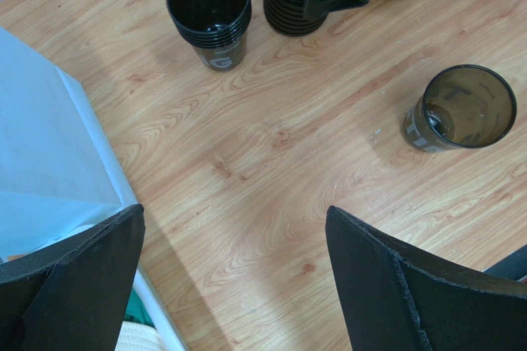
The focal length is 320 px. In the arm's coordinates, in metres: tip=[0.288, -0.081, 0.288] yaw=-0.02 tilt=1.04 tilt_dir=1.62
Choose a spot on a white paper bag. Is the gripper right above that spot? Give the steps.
White paper bag: at (19, 179)
Where the gripper would land: (260, 224)
Error right in the picture ≈ -0.156 m
Error up in the picture ≈ 0.026 m
Picture right, in the arm's axes = (cos(yaw), sin(yaw)) = (cos(-0.02), sin(-0.02)) = (1.000, -0.020)
Picture up, in the arm's axes = (-sin(yaw), cos(yaw)) = (0.020, 1.000)
Move = error right · picture right + error up · picture up = -0.156 · (1.000, -0.020) + 0.026 · (0.020, 1.000) = (-0.155, 0.029) m
Target = tip + move = (0.288, -0.081) + (-0.155, 0.029) = (0.133, -0.052) m
Length of the move = √((-0.155)² + 0.029²) = 0.158 m
Lined up (within 0.02 m)? 0.158 ≥ 0.02, so no
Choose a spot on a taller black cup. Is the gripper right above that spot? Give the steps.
Taller black cup: at (210, 15)
Where the gripper would land: (260, 224)
Error right in the picture ≈ -0.059 m
Error up in the picture ≈ 0.258 m
Picture right, in the arm's axes = (cos(yaw), sin(yaw)) = (cos(-0.02), sin(-0.02)) = (1.000, -0.020)
Picture up, in the arm's axes = (-sin(yaw), cos(yaw)) = (0.020, 1.000)
Move = error right · picture right + error up · picture up = -0.059 · (1.000, -0.020) + 0.258 · (0.020, 1.000) = (-0.054, 0.259) m
Target = tip + move = (0.288, -0.081) + (-0.054, 0.259) = (0.234, 0.178) m
Length of the move = √((-0.054)² + 0.259²) = 0.265 m
Lined up (within 0.02 m)? 0.265 ≥ 0.02, so no
